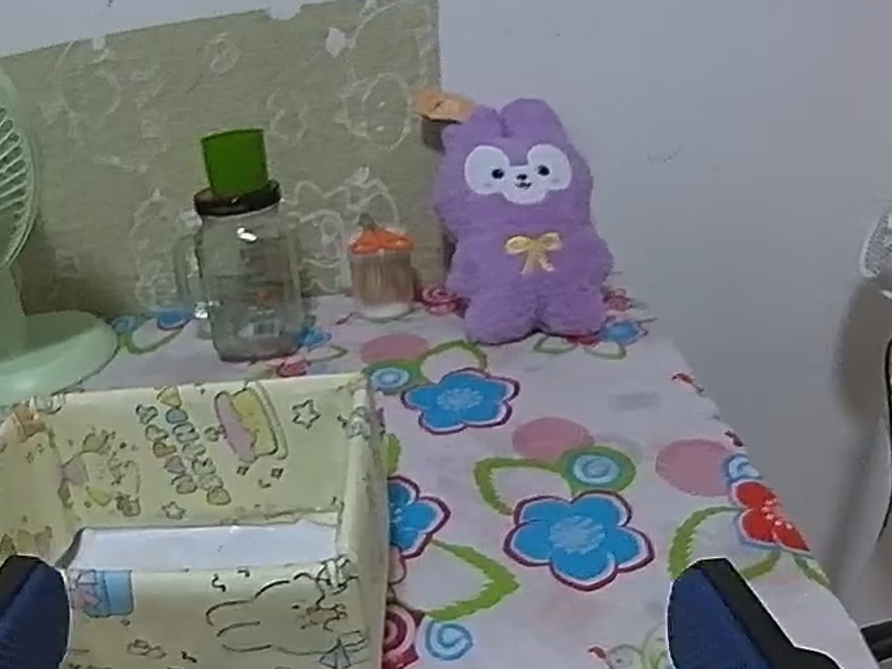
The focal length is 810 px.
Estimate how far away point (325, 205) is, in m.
0.767
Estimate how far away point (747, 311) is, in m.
0.801
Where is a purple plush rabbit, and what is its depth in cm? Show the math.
Position in the image: (514, 184)
Opposite edges: (452, 235), (589, 211)
Apparent span = √((589 - 452)² + (235 - 211)²) = 139 px
Physical span ≈ 11.9 cm
Distance = focal length × physical span / apparent span = 810 × 11.9 / 139 = 69.3 cm
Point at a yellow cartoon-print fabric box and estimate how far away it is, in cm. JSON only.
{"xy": [188, 467], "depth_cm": 42.7}
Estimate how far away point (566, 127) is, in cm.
73.0
